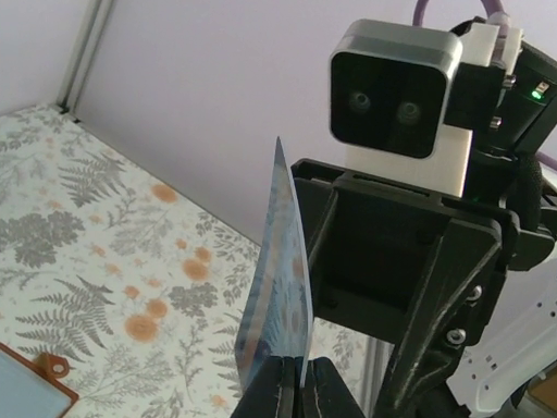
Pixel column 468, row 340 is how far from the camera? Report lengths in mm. Close to 196 millimeters.
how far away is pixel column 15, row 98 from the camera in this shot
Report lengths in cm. Pixel column 15, row 98 sits about 78 centimeters away.
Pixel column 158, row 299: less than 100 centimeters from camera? yes
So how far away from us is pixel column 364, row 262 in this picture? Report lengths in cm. Looks like 20 centimeters.
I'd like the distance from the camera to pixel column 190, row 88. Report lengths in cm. Close to 84 centimeters.
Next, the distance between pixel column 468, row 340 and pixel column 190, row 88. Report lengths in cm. About 73 centimeters, straight-line.
